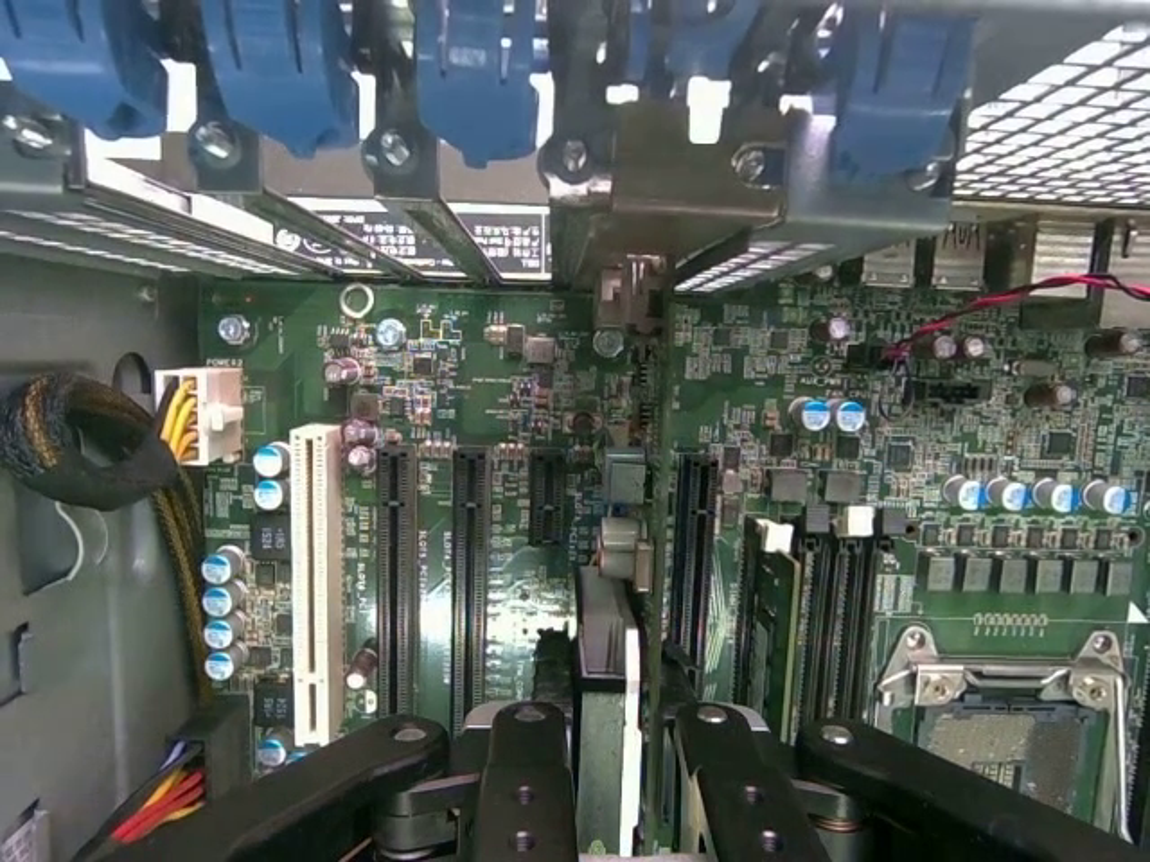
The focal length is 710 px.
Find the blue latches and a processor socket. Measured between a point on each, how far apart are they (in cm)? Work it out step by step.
Blue latches: pixel (477, 72), depth ≈ 6.8 cm
Processor socket: pixel (999, 712), depth ≈ 20.5 cm
Gap in the image plane ≈ 17.7 cm
Depth gap = 20.5 - 6.8 = 13.7 cm
Straight-line distance = √(gap in the image plane² + depth gap²) = √(17.7² + 13.7²) = 22.4 cm
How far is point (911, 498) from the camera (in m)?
0.199
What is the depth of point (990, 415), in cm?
19.6
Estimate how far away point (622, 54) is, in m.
0.075
